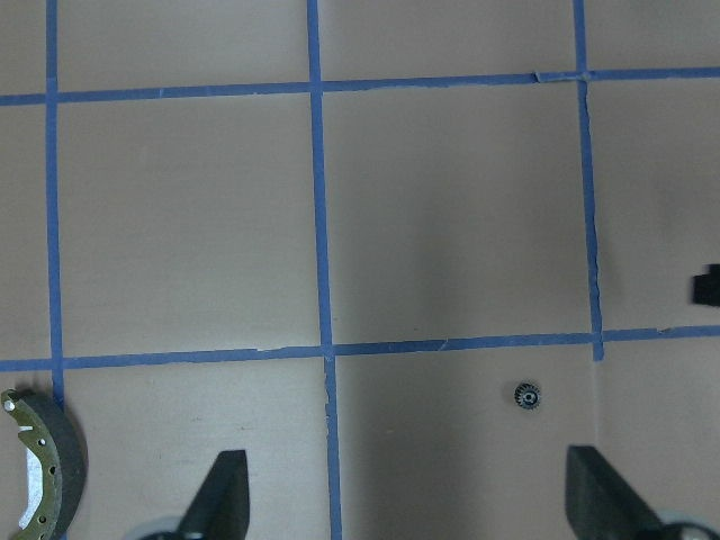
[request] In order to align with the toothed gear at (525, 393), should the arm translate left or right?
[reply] The toothed gear at (525, 393)? right.
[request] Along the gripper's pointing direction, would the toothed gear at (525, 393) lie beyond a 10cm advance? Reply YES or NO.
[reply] YES
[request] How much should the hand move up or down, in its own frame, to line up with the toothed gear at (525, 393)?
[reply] You'd move 8.4cm down.
